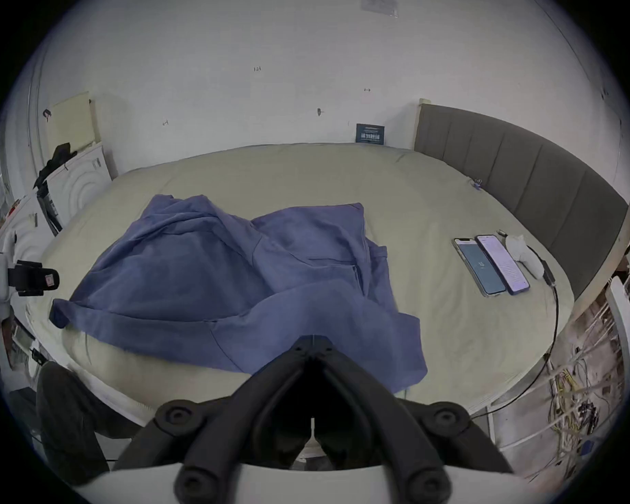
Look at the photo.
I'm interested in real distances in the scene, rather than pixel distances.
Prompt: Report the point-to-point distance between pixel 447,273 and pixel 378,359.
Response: 20.3 cm

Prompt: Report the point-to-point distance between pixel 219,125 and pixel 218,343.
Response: 120.0 cm

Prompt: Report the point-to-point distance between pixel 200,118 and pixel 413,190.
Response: 119.1 cm

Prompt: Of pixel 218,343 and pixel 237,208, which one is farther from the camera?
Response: pixel 237,208

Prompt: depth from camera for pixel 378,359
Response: 15.9 cm

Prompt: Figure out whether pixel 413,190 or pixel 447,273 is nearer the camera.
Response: pixel 447,273

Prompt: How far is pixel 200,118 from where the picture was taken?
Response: 84.6 cm

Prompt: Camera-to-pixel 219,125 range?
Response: 89.4 cm

